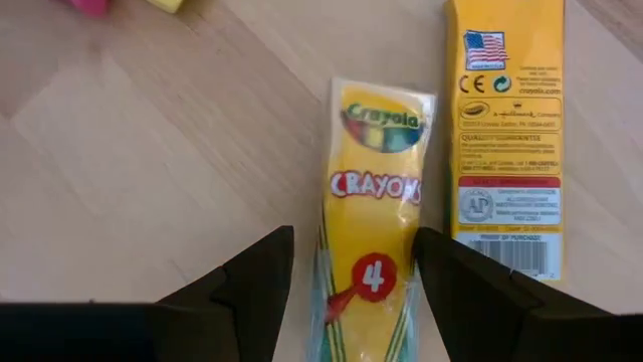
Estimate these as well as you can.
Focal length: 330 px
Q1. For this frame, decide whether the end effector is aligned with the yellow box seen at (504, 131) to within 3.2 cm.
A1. No.

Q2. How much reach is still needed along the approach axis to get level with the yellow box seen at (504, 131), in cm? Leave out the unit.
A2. 0.9

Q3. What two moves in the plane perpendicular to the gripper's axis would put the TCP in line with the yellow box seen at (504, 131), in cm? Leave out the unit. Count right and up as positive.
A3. [4.9, 3.6]

